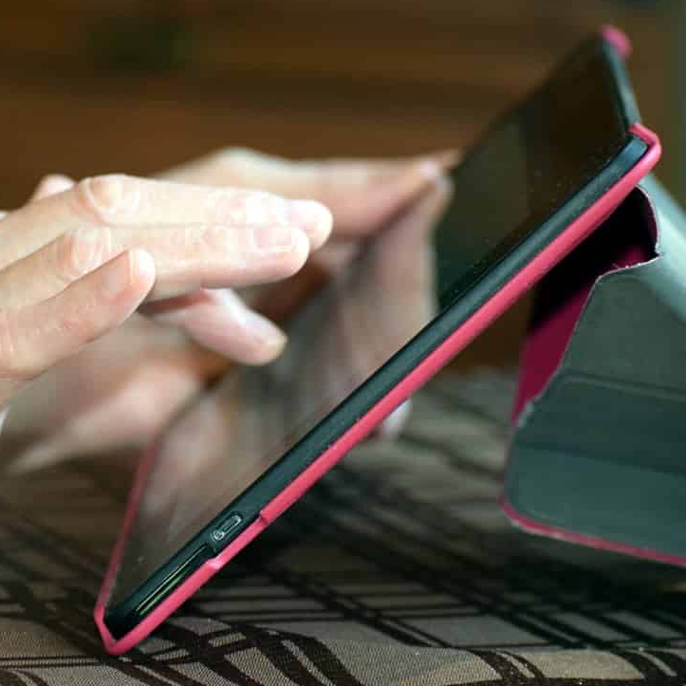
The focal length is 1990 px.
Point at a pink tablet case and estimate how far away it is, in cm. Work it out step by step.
Position in the image: (380, 410)
Edge pixels: (101, 638), (658, 146)
Size in the image = √((658 - 101)² + (638 - 146)²) = 743 px
Actual size ≈ 16.5 cm
Depth = focal length · actual size / size in the image = 1990 · 16.5 / 743 = 44.2 cm
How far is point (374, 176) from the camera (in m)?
0.660
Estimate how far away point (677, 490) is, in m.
0.476
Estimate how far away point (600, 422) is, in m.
0.476
